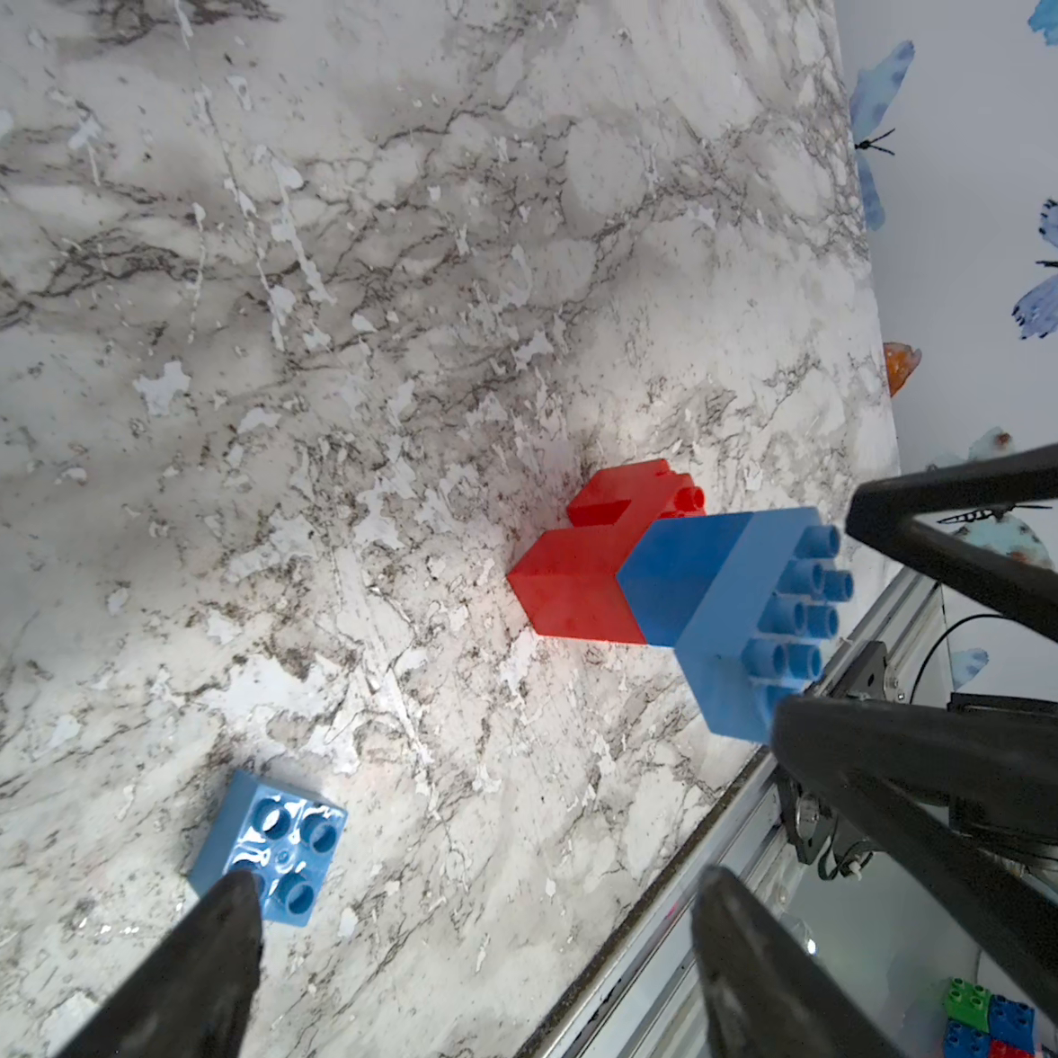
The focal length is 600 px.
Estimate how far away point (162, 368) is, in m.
0.177
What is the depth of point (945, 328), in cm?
61.4
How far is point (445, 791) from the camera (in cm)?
23.8
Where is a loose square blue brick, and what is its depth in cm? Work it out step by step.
Location: (274, 845)
Edges: (211, 830), (327, 873)
Apparent size = √((327 - 211)² + (873 - 830)²) = 124 px
Physical size ≈ 3.6 cm
Depth = focal length · physical size / apparent size = 600 · 3.6 / 124 = 17.4 cm
